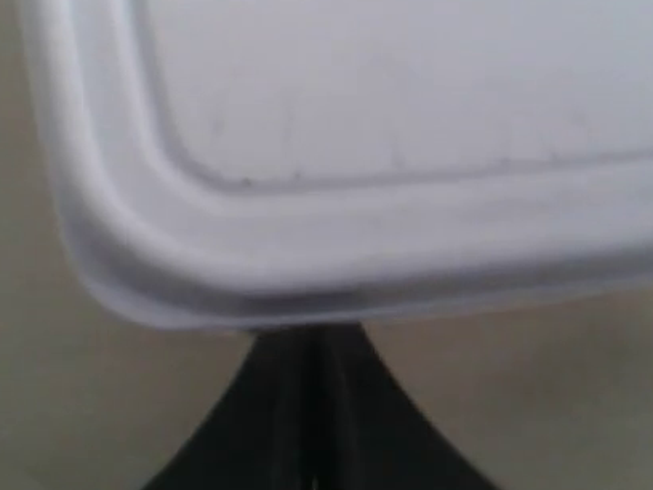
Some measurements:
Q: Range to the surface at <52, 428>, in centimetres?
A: 14.8 cm.
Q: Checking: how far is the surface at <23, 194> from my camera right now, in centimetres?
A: 15.9 cm.
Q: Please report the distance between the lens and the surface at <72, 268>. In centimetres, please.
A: 15.7 cm.
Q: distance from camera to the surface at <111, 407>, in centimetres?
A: 15.1 cm.
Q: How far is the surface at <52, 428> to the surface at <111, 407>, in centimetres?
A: 1.1 cm.
